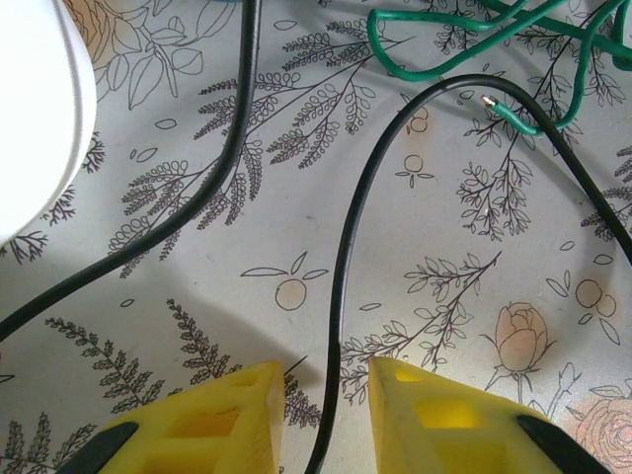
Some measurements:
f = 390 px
As far as I can tell, pixel (353, 427) is 9.6 cm from the camera.
The camera is separated from pixel (118, 342) by 9.3 cm.
As the crow flies, pixel (353, 427) to pixel (238, 216) is 6.1 cm.
Pixel (351, 434) appears at a camera distance of 9.6 cm.
Measured in 3D, the distance from pixel (168, 256) to pixel (118, 342) is 2.4 cm.
From the lens, pixel (168, 256) is about 9.9 cm away.
The estimated depth of pixel (280, 373) from the camera is 8.9 cm.
